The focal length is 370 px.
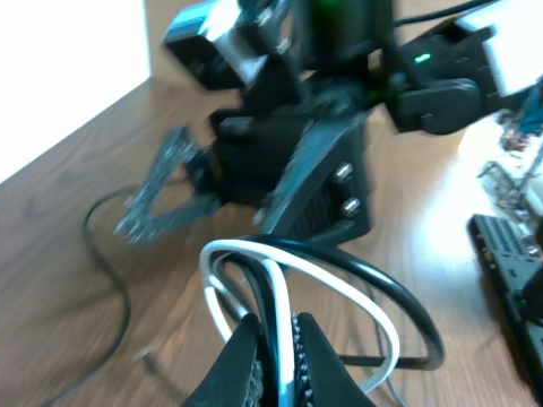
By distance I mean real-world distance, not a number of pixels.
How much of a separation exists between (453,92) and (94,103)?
2.346 ft

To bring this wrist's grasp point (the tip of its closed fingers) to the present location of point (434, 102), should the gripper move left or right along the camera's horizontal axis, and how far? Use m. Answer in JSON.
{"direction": "right", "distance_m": 0.109}

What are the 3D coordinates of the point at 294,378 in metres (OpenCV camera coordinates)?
(0.005, 0.036, 0.076)

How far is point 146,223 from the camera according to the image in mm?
219

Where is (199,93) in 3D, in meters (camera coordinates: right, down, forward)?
(-0.181, -0.278, 0.930)

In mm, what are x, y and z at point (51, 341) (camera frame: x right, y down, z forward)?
(-221, 139, 369)

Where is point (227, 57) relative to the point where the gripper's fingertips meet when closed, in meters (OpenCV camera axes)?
(-0.023, -0.109, 0.092)

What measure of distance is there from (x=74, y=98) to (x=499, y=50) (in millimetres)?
694

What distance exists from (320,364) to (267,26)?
0.17m

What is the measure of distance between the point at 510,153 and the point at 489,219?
296.2 centimetres

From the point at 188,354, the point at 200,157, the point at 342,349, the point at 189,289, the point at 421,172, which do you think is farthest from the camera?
the point at 421,172

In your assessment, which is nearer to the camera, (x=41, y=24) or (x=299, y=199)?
(x=299, y=199)

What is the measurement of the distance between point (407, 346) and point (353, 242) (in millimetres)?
173

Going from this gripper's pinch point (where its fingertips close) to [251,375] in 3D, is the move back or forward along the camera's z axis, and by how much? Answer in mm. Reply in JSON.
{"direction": "back", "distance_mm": 27}

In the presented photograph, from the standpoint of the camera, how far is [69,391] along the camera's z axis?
0.33 meters

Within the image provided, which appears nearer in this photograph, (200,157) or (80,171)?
(200,157)

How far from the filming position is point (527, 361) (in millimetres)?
413

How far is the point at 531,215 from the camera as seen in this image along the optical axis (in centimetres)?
234.8

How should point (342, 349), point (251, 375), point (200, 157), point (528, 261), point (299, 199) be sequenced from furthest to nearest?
point (528, 261), point (342, 349), point (200, 157), point (299, 199), point (251, 375)

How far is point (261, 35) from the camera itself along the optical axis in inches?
7.30

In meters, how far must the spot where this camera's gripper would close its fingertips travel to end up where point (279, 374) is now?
0.02

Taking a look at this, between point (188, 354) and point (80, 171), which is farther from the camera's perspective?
point (80, 171)

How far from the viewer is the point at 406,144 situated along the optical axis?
855mm

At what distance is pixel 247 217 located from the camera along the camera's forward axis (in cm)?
56.4

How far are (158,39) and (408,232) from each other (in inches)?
28.84

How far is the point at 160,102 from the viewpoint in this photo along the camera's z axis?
2.810 feet

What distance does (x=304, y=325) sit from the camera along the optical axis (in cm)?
8.3
